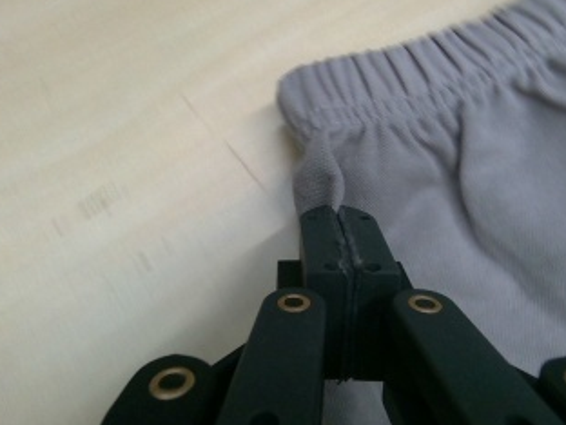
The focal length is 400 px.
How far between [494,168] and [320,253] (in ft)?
0.285

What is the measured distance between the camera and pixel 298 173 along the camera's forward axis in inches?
4.46

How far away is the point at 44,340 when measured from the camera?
0.111 m

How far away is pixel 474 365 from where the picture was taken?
54mm

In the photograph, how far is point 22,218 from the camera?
0.126 metres

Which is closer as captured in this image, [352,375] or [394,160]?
[352,375]

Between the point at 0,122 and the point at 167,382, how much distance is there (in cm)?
13.0

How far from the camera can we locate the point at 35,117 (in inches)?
5.61

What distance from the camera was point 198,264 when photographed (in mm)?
118

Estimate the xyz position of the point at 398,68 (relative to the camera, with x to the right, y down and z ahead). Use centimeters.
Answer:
(4.4, -5.5, 14.9)

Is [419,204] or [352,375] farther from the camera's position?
[419,204]

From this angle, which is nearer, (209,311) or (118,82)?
(209,311)

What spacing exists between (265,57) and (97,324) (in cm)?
10.8

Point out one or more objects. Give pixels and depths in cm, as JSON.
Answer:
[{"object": "elastic waistband", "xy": [421, 71], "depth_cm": 15.2}]

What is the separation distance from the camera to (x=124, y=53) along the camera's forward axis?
153 millimetres

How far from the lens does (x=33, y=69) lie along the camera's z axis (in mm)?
152

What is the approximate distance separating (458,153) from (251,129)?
0.248 ft

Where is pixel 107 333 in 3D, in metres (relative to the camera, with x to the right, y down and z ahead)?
(-0.049, 0.034, 0.111)
